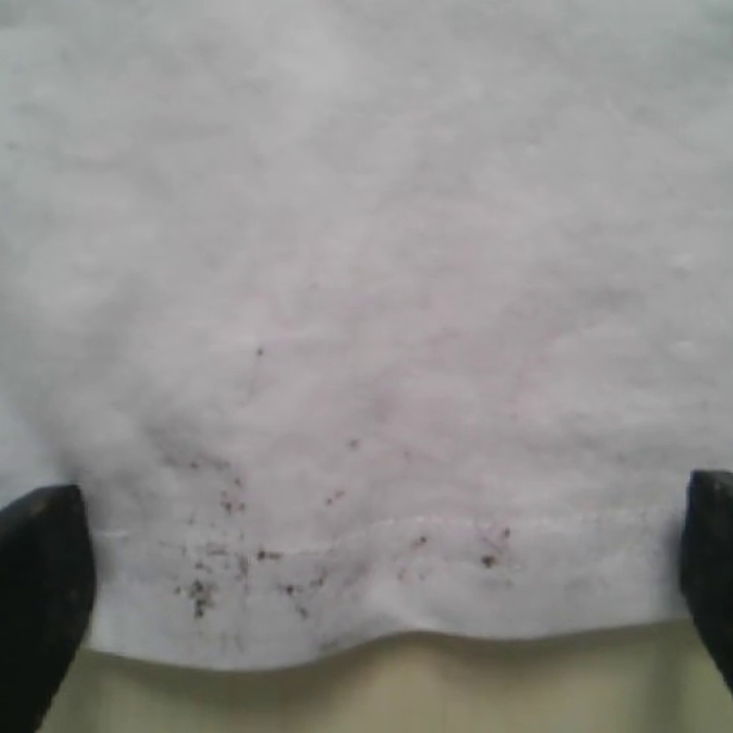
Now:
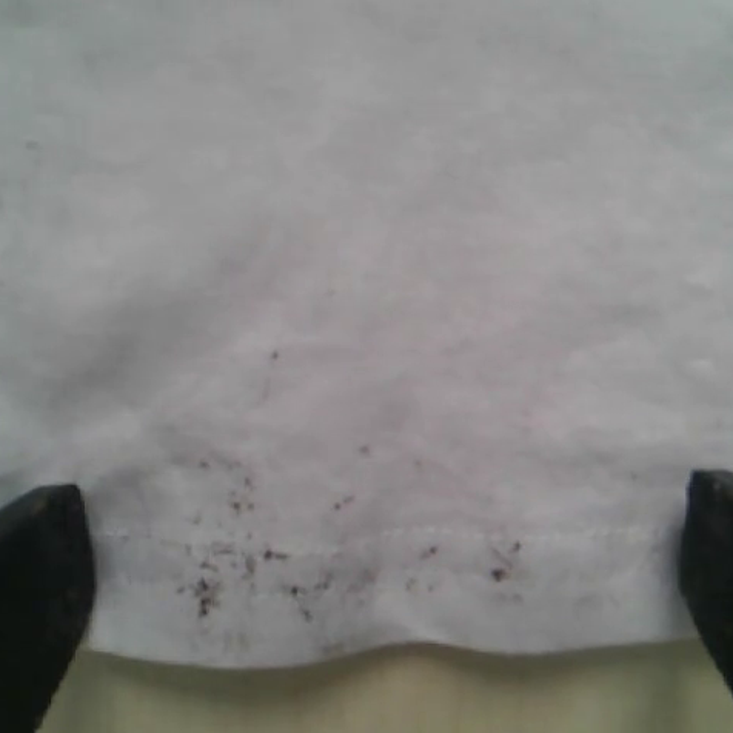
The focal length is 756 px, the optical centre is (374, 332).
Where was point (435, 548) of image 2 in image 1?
[425, 538]
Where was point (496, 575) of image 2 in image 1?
[486, 561]
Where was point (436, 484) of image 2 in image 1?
[420, 472]
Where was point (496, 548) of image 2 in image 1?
[486, 536]
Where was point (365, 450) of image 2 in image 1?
[354, 444]
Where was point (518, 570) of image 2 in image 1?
[508, 556]
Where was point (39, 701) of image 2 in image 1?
on the gripper
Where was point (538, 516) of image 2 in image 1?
[522, 504]
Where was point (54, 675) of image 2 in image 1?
on the gripper
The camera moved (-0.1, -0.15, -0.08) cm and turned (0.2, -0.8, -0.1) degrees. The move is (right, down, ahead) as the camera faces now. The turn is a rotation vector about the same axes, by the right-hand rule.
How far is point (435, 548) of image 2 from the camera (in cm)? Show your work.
Same point in image 1: (425, 538)
Lens distortion: small
Without the rotation = (425, 538) rotated by (-0.2, 0.8, 0.1) degrees = (435, 541)
Disparity in y = 541 - 548 = -7 px, too small to triangulate
Depth by eye ~ 12.1 cm
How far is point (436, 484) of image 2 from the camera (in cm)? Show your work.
Same point in image 1: (420, 472)
Lens distortion: small
Without the rotation = (420, 472) rotated by (-0.2, 0.8, 0.1) degrees = (430, 475)
Disparity in y = 475 - 484 = -9 px, too small to triangulate
Depth by eye ~ 12.2 cm
